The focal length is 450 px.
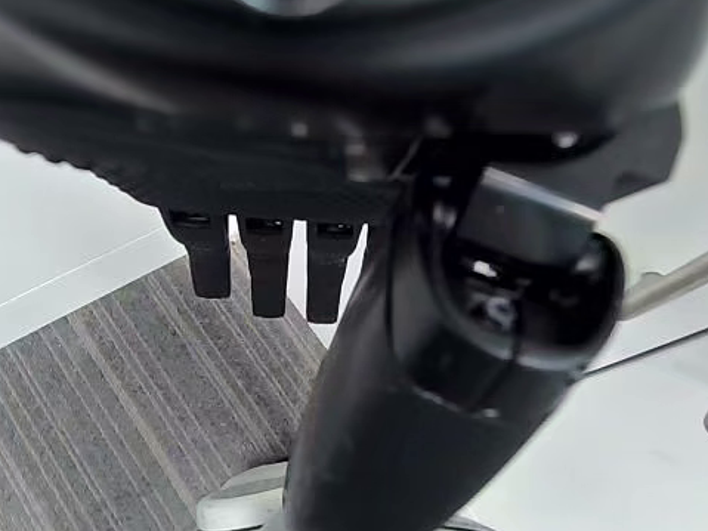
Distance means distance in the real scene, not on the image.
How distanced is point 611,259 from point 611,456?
0.948 feet

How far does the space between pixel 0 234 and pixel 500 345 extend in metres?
0.56

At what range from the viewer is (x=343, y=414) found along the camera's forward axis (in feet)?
0.22

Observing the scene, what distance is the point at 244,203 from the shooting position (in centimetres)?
7.7

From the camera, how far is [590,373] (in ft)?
0.84

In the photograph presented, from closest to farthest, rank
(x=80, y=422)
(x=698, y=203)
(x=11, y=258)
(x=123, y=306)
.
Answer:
(x=698, y=203) < (x=11, y=258) < (x=80, y=422) < (x=123, y=306)

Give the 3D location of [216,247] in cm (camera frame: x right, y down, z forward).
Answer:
(-3.7, -0.5, 12.1)

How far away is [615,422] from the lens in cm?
26.3

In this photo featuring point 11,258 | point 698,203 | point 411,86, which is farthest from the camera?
point 11,258

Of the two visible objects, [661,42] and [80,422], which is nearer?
[661,42]

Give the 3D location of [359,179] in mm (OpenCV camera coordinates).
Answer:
(1, -12, 64)

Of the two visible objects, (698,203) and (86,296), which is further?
(86,296)

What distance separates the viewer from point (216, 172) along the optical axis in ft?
0.21

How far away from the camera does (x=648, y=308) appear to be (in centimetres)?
18.7

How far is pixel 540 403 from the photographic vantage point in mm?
59

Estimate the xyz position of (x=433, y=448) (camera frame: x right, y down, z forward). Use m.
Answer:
(0.012, 0.027, 0.063)

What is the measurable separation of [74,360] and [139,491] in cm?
20.5

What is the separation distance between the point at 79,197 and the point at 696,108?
538 millimetres

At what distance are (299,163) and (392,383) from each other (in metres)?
0.03

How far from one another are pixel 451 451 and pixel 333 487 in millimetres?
25

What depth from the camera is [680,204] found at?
161 mm

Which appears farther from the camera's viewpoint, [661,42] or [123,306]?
[123,306]

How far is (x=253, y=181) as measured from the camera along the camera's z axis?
68mm
